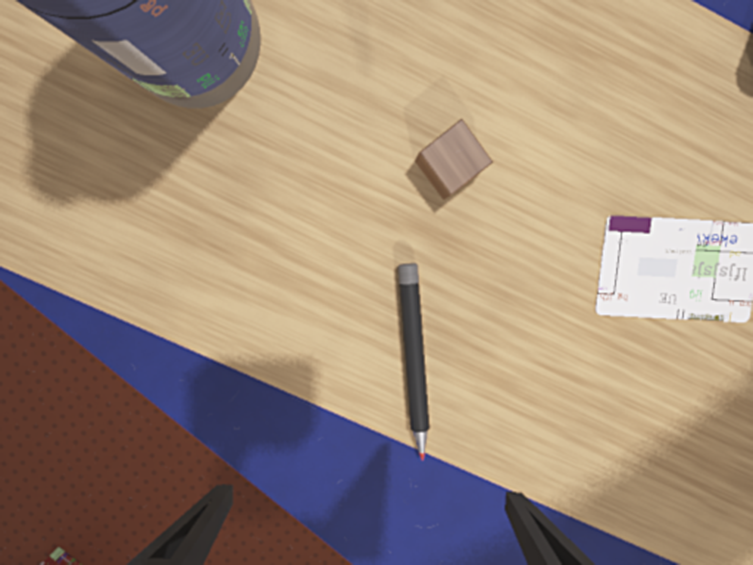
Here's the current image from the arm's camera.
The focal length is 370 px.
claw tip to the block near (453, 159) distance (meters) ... 0.144
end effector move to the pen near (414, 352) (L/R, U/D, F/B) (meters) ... right by 0.022; up by 0.007; forward by 0.099
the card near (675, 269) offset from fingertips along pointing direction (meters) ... 0.112
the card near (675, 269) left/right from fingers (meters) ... right by 0.165
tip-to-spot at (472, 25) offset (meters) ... right by 0.051; up by 0.173; forward by 0.113
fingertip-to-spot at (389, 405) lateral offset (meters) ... right by 0.009
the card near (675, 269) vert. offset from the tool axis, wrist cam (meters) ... up by 0.049
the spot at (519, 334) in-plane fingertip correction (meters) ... right by 0.081; up by 0.014
